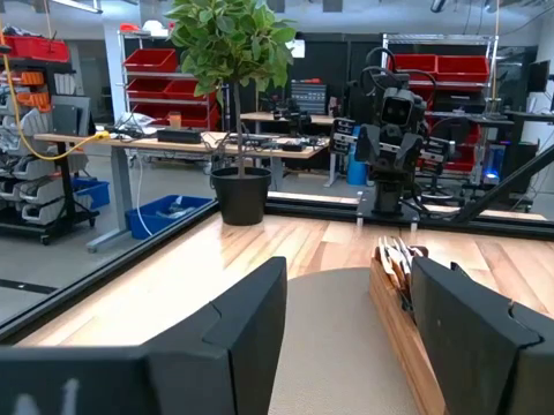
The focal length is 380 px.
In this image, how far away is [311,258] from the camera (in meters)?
0.595

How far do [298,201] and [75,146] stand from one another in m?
2.139

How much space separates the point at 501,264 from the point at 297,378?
1.352 feet

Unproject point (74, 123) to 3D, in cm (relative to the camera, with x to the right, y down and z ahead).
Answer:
(-125.7, -52.3, 247.3)

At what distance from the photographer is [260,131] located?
12.704 ft

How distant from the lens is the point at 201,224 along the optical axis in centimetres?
74.5

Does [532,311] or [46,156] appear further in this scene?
[46,156]

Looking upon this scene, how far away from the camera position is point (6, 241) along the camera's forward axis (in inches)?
111.62

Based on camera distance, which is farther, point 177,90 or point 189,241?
point 177,90

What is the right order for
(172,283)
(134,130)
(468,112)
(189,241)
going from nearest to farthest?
1. (172,283)
2. (189,241)
3. (134,130)
4. (468,112)

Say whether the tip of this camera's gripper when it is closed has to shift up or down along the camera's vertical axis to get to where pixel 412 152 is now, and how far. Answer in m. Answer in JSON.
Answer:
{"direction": "up", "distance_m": 0.101}

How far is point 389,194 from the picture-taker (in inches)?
28.46

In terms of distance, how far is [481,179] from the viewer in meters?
3.477

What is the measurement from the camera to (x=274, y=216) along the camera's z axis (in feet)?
2.626

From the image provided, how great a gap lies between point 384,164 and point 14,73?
8.871 feet

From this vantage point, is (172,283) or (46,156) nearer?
(172,283)

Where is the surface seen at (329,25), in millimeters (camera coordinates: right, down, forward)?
(655, -2247, 4572)

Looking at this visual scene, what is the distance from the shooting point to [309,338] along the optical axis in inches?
15.70

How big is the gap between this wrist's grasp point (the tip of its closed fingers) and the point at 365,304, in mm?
378

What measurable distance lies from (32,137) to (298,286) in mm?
2636

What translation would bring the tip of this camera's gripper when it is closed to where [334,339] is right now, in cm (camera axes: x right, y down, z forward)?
(4.0, 12.2, 28.8)

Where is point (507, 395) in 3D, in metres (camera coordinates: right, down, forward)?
(0.039, 0.032, 0.058)

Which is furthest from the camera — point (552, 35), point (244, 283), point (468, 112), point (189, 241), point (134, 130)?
point (552, 35)

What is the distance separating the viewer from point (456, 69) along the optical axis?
3.743m

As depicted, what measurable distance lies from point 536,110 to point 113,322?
4.137 meters

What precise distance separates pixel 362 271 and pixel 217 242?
0.259m

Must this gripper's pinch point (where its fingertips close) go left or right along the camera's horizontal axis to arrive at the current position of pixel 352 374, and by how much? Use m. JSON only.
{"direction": "right", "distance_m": 0.050}
